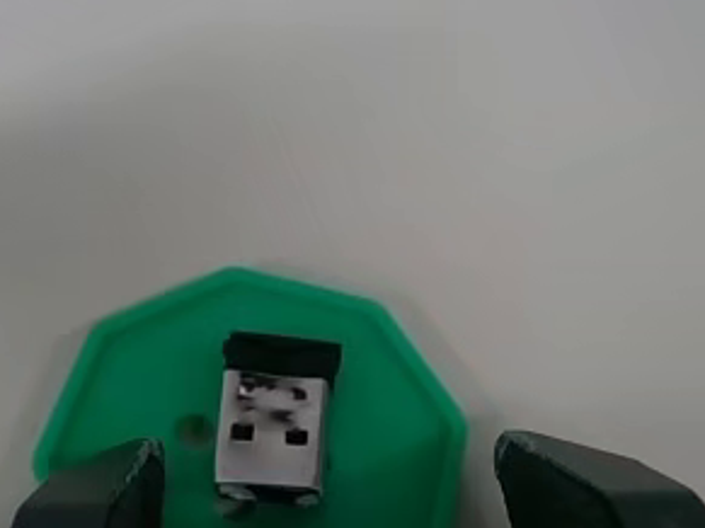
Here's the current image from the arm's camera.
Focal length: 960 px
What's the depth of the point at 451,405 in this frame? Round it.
About 11cm.
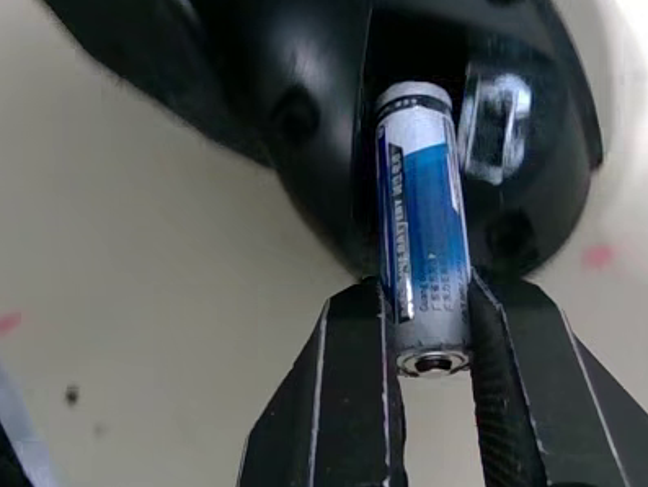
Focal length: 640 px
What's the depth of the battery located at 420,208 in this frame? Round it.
About 10cm.
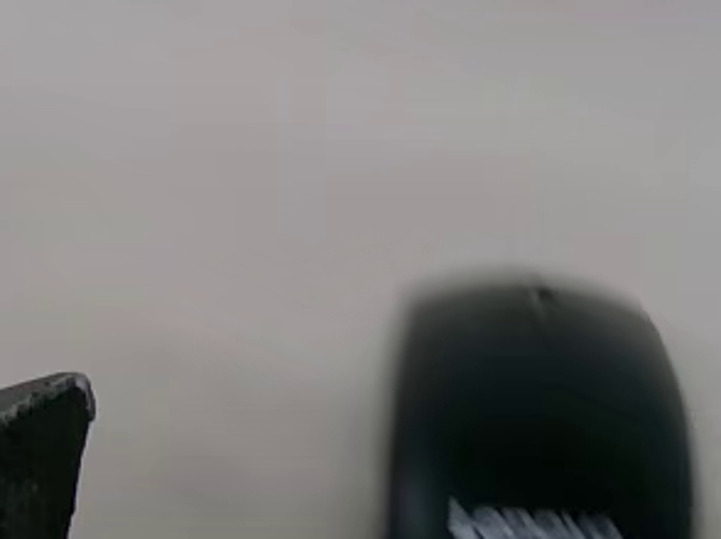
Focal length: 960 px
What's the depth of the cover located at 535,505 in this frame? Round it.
About 15cm.
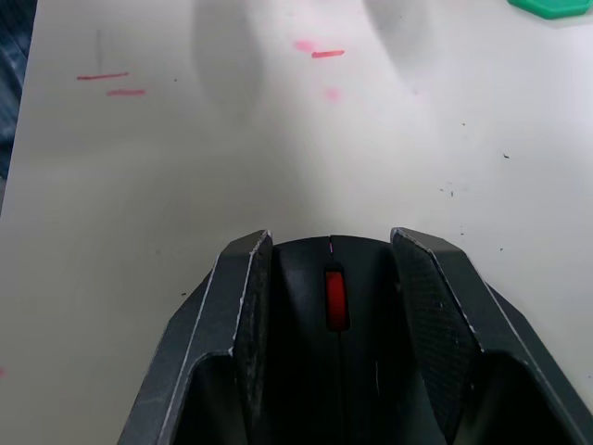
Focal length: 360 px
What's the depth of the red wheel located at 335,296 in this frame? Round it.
About 9cm.
